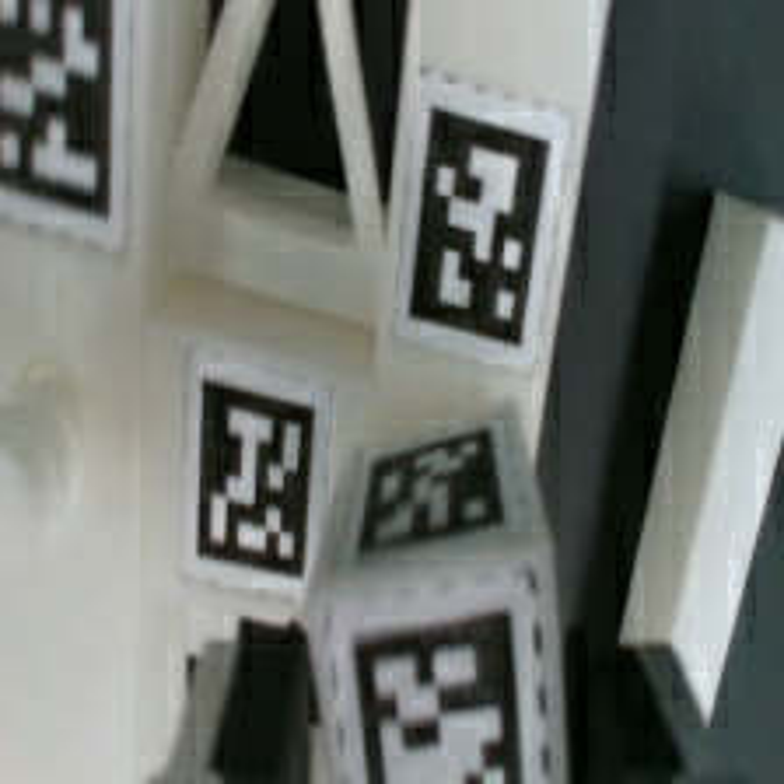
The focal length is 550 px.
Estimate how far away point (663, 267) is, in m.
0.195
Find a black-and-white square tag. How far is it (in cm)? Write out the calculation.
Position in the image: (484, 173)
Opposite edges: (408, 211), (550, 230)
Span in the image = sqrt((550 - 408)^2 + (230 - 211)^2) = 143 px
Real span ≈ 2.4 cm
Distance from the camera = focal length * real span / span in the image = 550 * 2.4 / 143 = 9.2 cm
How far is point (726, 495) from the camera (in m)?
0.178
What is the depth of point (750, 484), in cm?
17.7
